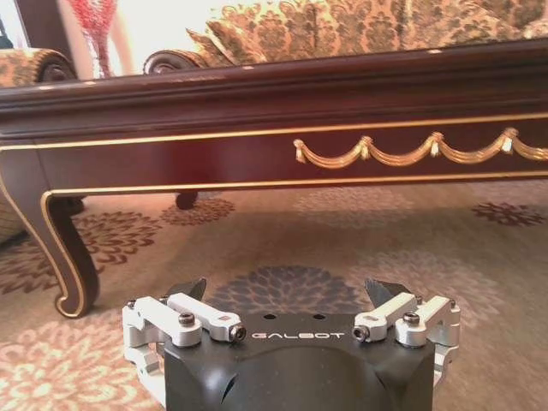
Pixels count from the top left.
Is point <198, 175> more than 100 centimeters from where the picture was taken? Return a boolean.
false
